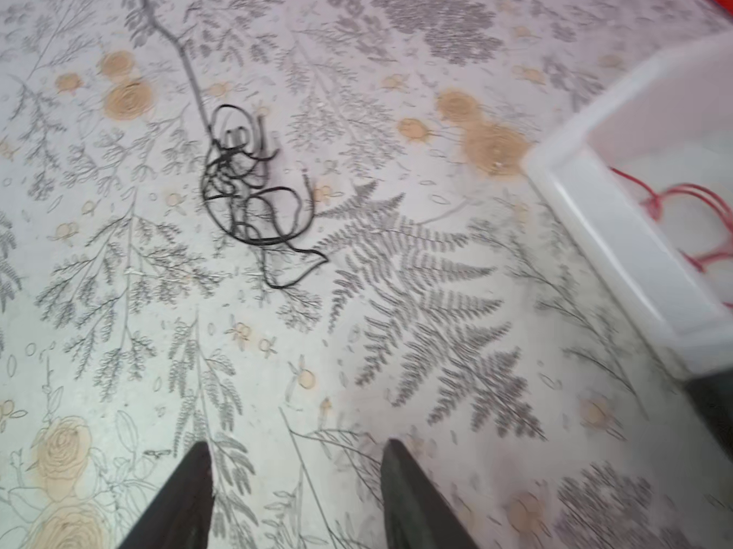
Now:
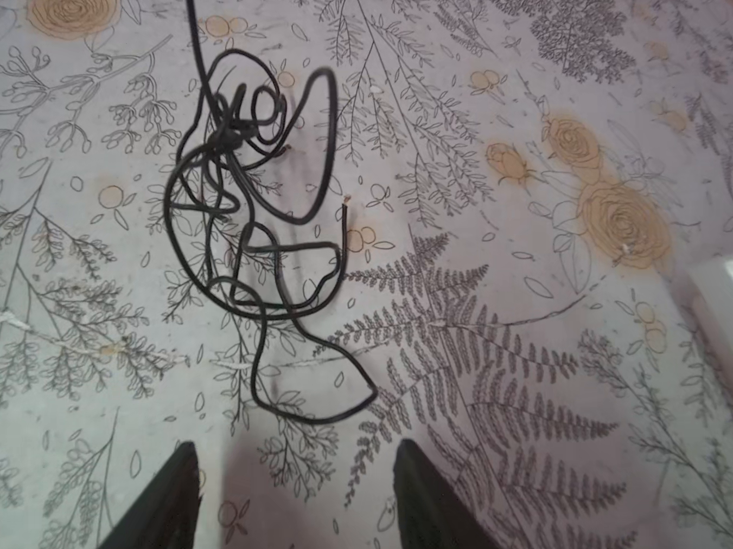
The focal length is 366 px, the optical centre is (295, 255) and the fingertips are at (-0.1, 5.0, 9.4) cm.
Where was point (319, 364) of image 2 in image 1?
[305, 264]
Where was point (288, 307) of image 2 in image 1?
[281, 237]
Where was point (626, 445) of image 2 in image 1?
[503, 277]
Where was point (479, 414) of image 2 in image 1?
[405, 275]
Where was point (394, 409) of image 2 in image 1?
[352, 281]
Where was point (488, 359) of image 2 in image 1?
[408, 245]
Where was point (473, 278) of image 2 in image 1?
[395, 202]
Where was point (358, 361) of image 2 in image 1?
[328, 258]
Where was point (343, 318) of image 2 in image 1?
[316, 238]
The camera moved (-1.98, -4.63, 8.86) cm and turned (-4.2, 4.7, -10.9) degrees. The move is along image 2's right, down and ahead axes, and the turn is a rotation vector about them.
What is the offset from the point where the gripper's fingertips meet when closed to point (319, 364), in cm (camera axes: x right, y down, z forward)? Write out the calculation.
Same point in image 1: (305, 264)
Lens distortion: small
Without the rotation = (305, 264) rotated by (4.2, -4.7, 10.9) degrees = (276, 236)
Parallax in y = 236 − 364 = -128 px
Pixels from centre = 236 − 255 = -19 px
Depth = (focal length × move down − pixels from centre × move ahead) ÷ parallax = (366 × (-4.63) − (-19) × 8.86) ÷ (-128) = (-1694.58 − (-168.34)) ÷ (-128) = -1526.24 ÷ (-128) = 11.9 cm
Right of the camera ≈ 0.8 cm
Down from the camera ≈ 3.3 cm
From the fingertips = (right, down, depth) − fingertips = (0.8, 3.3, 11.9) − (-0.1, 5.0, 9.4) = (0.9, -1.7, 2.5) cm
Would closing now pinch that exact spot? no
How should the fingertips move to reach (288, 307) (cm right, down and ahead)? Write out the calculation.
Same point in image 1: (281, 237)
Lens distortion: small
Without the rotation = (281, 237) rotated by (4.2, -4.7, 10.9) degrees = (257, 205)
Parallax in y = 205 − 307 = -102 px
Pixels from centre = 205 − 255 = -50 px
Depth = (focal length × move down − pixels from centre × move ahead) ÷ parallax = (366 × (-4.63) − (-50) × 8.86) ÷ (-102) = (-1694.58 − (-443)) ÷ (-102) = -1251.58 ÷ (-102) = 12.3 cm
Right of the camera ≈ -0.2 cm
Down from the camera ≈ 1.6 cm
From the fingertips = (right, down, depth) − fingertips = (-0.2, 1.6, 12.3) − (-0.1, 5.0, 9.4) = (-0.1, -3.4, 2.9) cm
Would closing now pinch that exact spot? no
